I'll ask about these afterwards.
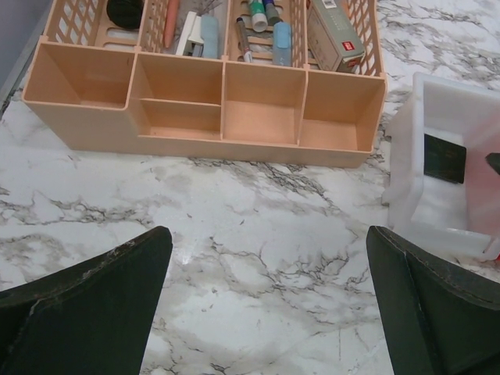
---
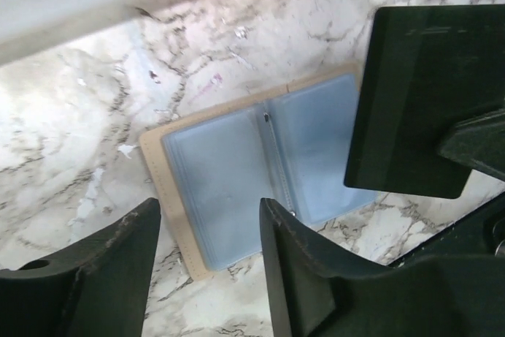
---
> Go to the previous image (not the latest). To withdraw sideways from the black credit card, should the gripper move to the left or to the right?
left
